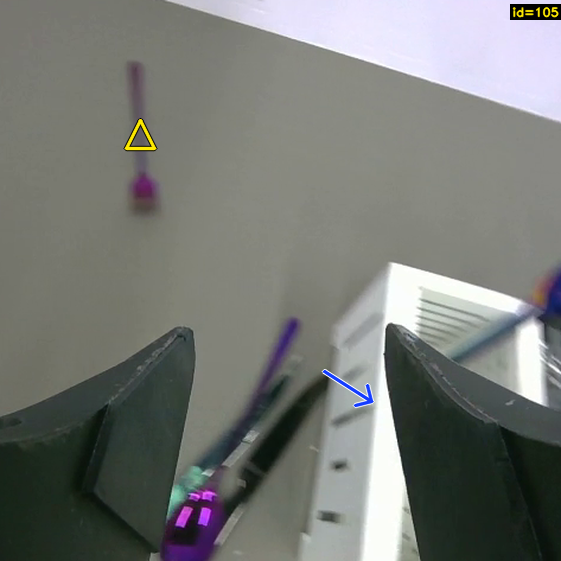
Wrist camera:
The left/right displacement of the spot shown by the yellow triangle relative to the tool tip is 0.153 metres left.
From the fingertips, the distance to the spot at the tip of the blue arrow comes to 0.153 metres.
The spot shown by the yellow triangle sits 0.475 metres from the camera.
